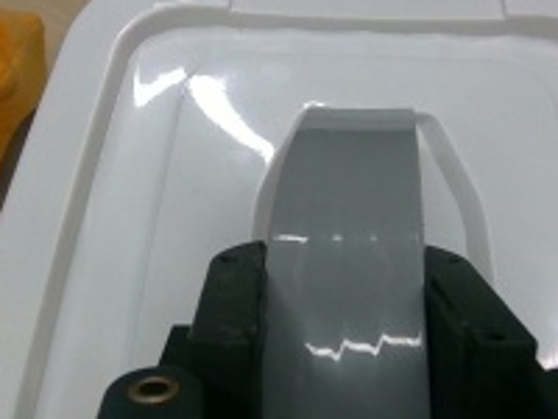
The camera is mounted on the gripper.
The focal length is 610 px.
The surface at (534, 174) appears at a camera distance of 6.5 inches.
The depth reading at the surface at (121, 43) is 7.2 inches.
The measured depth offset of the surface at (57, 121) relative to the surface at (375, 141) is 1.9 inches.
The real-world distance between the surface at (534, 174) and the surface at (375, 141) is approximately 2.6 inches.
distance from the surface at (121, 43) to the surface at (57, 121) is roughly 1.3 inches
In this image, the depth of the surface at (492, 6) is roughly 7.3 inches.
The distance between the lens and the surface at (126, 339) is 5.1 inches.
